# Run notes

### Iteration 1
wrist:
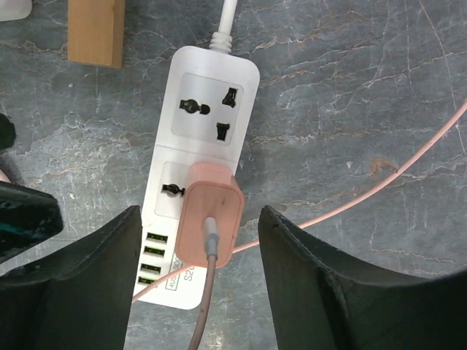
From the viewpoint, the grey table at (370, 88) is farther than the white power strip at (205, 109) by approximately 3.7 cm.
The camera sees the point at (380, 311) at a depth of 5.3 cm.
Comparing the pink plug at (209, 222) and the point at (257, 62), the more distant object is the point at (257, 62).

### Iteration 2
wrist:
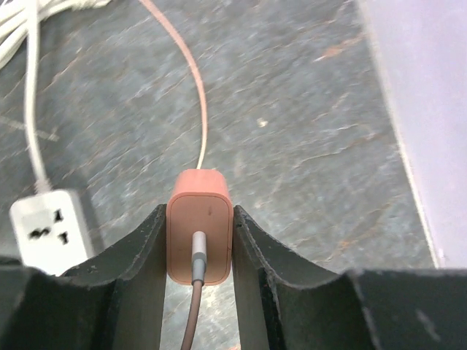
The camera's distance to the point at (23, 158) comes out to 27.0 cm.
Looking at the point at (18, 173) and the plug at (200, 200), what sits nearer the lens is the plug at (200, 200).
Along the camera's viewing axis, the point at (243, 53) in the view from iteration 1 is 19.7 cm out.

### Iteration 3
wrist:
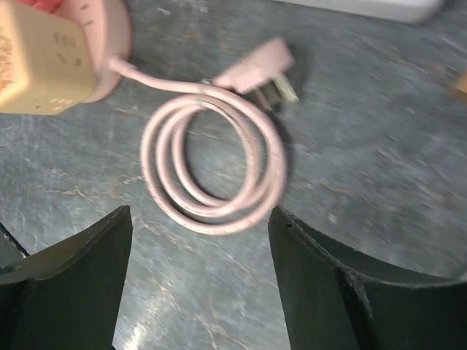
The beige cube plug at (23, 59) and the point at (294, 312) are 19.6 cm apart.

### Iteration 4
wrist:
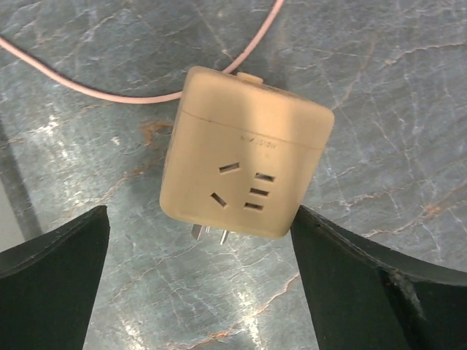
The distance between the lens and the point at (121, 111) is 16.0 cm.
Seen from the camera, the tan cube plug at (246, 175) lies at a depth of 12.3 cm.
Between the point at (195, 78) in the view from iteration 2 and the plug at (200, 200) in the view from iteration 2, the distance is 21.9 cm.
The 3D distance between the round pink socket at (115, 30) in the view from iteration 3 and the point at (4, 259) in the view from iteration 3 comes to 30.2 cm.
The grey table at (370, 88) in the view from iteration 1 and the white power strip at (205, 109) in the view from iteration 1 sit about 11.1 cm from each other.
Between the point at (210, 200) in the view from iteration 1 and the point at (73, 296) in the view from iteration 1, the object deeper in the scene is the point at (210, 200) in the view from iteration 1.
